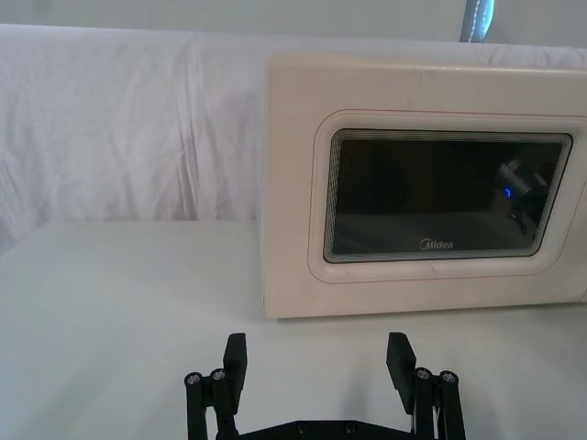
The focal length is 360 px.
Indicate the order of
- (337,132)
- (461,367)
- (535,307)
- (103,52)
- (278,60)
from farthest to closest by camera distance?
(103,52)
(535,307)
(461,367)
(337,132)
(278,60)

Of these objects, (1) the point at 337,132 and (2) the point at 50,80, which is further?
(2) the point at 50,80

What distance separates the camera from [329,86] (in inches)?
10.81

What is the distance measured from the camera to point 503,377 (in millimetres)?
311

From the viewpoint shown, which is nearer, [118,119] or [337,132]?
[337,132]

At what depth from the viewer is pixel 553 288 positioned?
39.2 cm

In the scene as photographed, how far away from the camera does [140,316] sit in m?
0.38

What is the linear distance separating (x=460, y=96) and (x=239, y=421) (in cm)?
30.7

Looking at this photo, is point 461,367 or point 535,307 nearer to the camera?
point 461,367

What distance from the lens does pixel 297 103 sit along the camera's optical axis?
276mm

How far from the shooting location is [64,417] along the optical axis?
0.27 metres

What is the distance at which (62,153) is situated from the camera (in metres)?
0.63

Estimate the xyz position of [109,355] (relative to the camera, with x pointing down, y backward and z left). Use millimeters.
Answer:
(122, -326, 169)

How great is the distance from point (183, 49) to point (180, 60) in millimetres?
20

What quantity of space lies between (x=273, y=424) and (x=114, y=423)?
0.12 m

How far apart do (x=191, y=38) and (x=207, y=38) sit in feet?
0.09

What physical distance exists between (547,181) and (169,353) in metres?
0.39

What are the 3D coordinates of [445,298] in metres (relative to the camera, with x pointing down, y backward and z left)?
(0.081, -0.375, -0.154)

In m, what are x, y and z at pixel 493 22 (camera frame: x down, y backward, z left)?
(-0.475, -0.861, -0.473)

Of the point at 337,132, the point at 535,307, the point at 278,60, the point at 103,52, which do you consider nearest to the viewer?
the point at 278,60

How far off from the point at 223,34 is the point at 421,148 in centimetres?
44.6

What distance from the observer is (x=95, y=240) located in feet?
1.78

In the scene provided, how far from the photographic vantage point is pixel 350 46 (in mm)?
611
